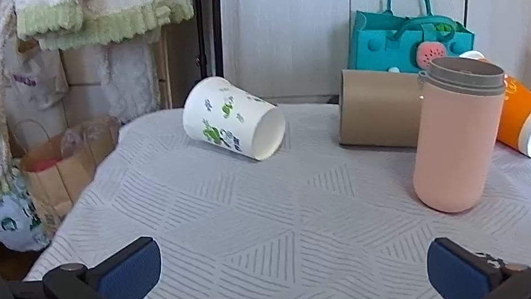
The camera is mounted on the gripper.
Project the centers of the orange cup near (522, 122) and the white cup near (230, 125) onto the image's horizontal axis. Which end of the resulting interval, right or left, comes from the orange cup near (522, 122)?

right

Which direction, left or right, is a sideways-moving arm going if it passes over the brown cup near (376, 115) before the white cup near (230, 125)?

left

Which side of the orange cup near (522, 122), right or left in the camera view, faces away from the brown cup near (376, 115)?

right

